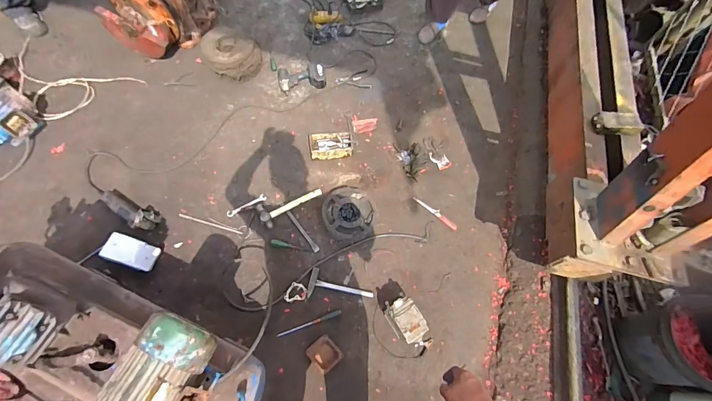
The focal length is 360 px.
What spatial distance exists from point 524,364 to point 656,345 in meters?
0.436

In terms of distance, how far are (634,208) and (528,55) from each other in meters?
1.430

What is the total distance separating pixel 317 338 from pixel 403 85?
136.6cm

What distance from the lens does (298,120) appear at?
1826mm

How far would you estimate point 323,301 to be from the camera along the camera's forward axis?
4.850 feet

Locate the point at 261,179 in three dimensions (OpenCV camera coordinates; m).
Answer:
(-0.438, -0.096, 1.670)

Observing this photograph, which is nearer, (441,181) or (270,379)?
(270,379)

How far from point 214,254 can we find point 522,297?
4.270 ft

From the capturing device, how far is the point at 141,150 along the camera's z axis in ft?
5.508

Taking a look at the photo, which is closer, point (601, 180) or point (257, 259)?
point (601, 180)

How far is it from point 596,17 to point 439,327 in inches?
64.30

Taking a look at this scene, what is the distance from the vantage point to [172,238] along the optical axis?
5.031 ft

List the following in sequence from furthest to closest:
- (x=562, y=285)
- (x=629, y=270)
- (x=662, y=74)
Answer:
(x=662, y=74) > (x=562, y=285) > (x=629, y=270)

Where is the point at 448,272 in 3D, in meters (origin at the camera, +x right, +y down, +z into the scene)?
(0.402, 0.313, 1.574)

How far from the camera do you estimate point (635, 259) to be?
1101 millimetres

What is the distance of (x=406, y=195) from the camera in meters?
1.731

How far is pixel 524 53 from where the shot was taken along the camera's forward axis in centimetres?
215.4

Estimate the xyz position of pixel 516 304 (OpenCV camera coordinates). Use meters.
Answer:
(0.669, 0.433, 1.507)

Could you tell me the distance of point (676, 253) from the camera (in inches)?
44.52

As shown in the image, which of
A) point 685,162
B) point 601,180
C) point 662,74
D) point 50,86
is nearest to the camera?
point 685,162

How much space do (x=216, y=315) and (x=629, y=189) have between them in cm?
148.4

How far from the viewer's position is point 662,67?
6.269 feet

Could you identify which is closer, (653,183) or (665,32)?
(653,183)
